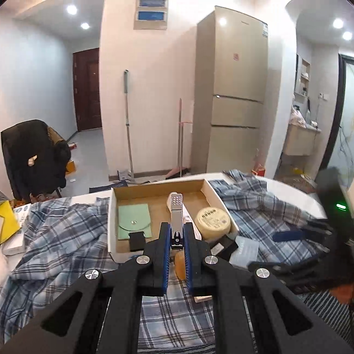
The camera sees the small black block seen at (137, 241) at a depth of twenty-seven centimetres.
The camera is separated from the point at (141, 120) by one hundred fifty-nine centimetres.
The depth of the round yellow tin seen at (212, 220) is thirty centimetres.
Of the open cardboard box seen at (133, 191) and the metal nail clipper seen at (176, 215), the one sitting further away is the open cardboard box.
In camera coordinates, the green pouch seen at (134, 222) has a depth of thirty-four centimetres.
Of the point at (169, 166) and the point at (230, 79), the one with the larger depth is the point at (169, 166).
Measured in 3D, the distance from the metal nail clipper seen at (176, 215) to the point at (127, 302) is eight centimetres.
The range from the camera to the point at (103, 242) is twenty-eight centimetres.
